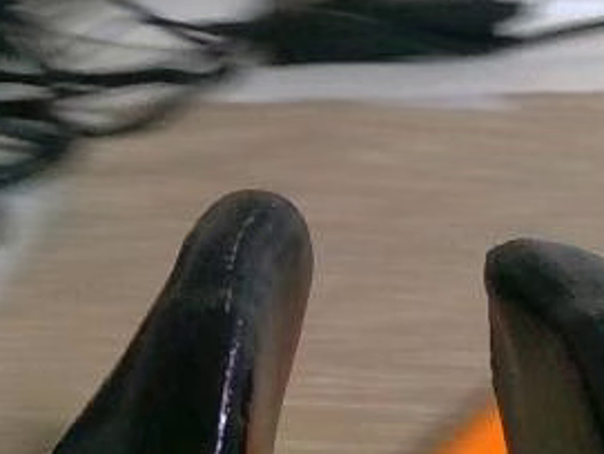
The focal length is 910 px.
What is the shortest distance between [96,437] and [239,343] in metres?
0.013

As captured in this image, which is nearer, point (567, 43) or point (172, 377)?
point (172, 377)

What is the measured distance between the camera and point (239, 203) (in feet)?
0.327

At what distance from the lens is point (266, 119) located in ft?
1.413

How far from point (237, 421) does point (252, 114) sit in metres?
0.378

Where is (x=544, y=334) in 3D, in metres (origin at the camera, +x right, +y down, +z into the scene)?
(0.021, 0.010, 0.079)

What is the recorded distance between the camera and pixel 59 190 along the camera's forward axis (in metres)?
0.383

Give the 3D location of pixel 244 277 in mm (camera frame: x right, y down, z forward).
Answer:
(-6, 5, 82)

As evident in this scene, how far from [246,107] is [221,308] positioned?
1.234 ft

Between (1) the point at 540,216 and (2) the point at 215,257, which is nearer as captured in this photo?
(2) the point at 215,257

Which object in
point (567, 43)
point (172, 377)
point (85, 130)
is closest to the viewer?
point (172, 377)

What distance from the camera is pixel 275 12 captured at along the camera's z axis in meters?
0.491

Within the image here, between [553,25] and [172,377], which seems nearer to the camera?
[172,377]

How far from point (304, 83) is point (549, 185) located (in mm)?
166

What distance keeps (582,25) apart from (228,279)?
18.63 inches

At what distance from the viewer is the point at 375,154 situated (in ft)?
1.274

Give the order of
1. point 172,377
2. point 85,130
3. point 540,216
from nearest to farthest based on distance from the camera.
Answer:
1. point 172,377
2. point 540,216
3. point 85,130

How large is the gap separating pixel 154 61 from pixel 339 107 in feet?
0.382

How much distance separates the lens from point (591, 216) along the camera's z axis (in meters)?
0.329

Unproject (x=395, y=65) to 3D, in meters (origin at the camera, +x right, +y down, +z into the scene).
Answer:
(0.050, -0.088, 0.487)

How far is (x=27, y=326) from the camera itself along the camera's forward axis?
298 mm

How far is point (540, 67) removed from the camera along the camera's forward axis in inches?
18.44

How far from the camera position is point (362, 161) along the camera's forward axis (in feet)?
1.263
